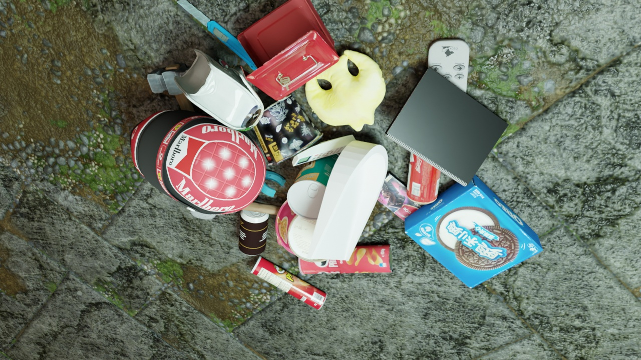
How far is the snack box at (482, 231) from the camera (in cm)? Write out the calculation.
Opposite edges: (440, 194), (514, 265)
Real span across the line of sight ≈ 23.1 cm
Span in pixels = √((514 - 440)² + (265 - 194)²) = 103 px
Focal length ≈ 460 px
Distance = focal length × real span / span in pixels = 460 × 23.1 / 103 = 103.2 cm
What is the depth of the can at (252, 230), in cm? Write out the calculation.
Opposite edges: (255, 211), (250, 255)
Real span across the line of sight ≈ 11.3 cm
Span in pixels = √((255 - 250)² + (255 - 211)²) = 44 px
Distance = focal length × real span / span in pixels = 460 × 11.3 / 44 = 118.1 cm
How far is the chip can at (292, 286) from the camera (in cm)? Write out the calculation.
Opposite edges: (255, 264), (324, 303)
Real span across the line of sight ≈ 21.9 cm
Span in pixels = √((324 - 255)² + (303 - 264)²) = 79 px
Distance = focal length × real span / span in pixels = 460 × 21.9 / 79 = 127.5 cm
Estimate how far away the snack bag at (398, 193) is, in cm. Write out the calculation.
Opposite edges: (384, 178), (417, 208)
Real span across the line of sight ≈ 10.3 cm
Span in pixels = √((417 - 384)² + (208 - 178)²) = 45 px
Distance = focal length × real span / span in pixels = 460 × 10.3 / 45 = 105.3 cm
